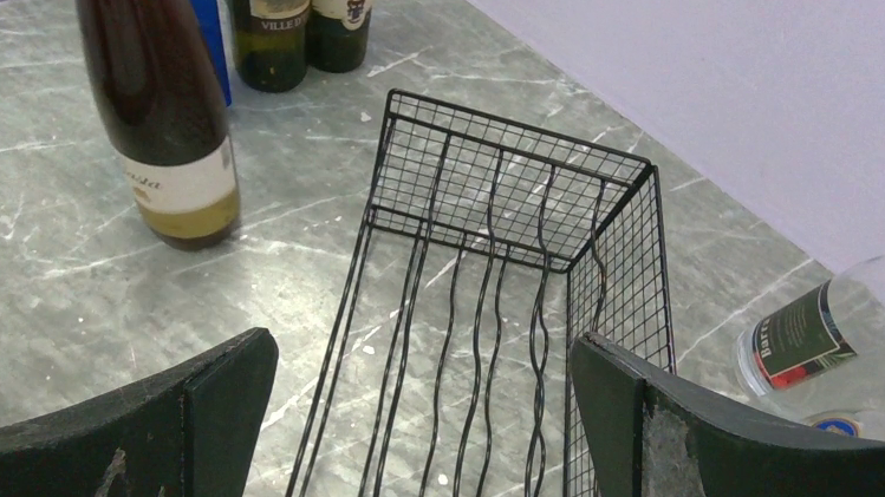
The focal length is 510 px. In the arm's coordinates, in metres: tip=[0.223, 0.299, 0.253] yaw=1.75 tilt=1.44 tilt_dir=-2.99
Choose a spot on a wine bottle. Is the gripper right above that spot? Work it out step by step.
Wine bottle: at (265, 76)
Spot straight below the gripper: (357, 492)
Error right in the image: about -0.128 m
Error up in the image: about 0.373 m
Image right, in the arm's axes = (cos(yaw), sin(yaw)) = (cos(1.75), sin(1.75)) = (-0.178, 0.984)
Image up, in the arm's axes = (-sin(yaw), cos(yaw)) = (-0.984, -0.178)
Move = error right * image right + error up * image up = -0.128 * (-0.178, 0.984) + 0.373 * (-0.984, -0.178) = (-0.344, -0.192) m
Goal = tip + move = (0.223, 0.299) + (-0.344, -0.192) = (-0.121, 0.107) m
Length of the move = sqrt((-0.344)^2 + (-0.192)^2) = 0.394 m
Lined up (within 0.02 m)? 0.394 >= 0.02, so no
